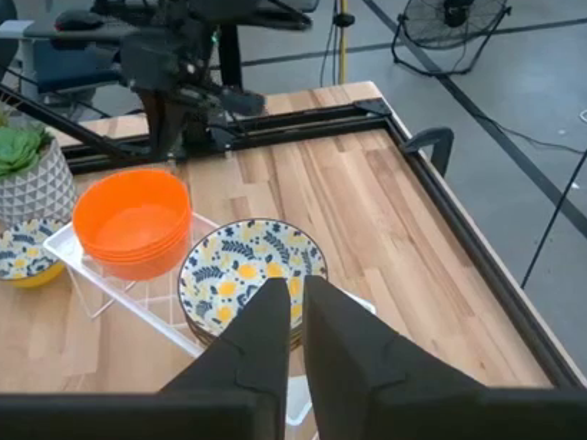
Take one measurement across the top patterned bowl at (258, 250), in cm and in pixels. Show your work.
True span ~ 12.6 cm
Opposite edges: (180, 281), (327, 272)
Apparent span = sqrt((327 - 180)**2 + (281 - 272)**2) = 147 px
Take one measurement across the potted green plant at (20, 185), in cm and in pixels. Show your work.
True span ~ 14.8 cm
Opposite edges: (17, 122), (22, 220)
Apparent span = sqrt((22 - 17)**2 + (220 - 122)**2) = 98 px
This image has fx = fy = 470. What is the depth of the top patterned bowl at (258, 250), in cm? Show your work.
Distance = focal length * true span / apparent span = 470 * 12.6 / 147 = 40.3 cm
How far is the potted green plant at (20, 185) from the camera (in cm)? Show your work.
Distance = focal length * true span / apparent span = 470 * 14.8 / 98 = 71.0 cm
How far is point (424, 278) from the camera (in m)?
0.644
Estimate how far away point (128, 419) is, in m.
0.035
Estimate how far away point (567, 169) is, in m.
2.091
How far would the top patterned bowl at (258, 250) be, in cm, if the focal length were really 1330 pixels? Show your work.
Distance = focal length * true span / apparent span = 1330 * 12.6 / 147 = 114.0 cm
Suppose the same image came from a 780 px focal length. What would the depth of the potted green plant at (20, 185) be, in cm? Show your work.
Distance = focal length * true span / apparent span = 780 * 14.8 / 98 = 117.8 cm
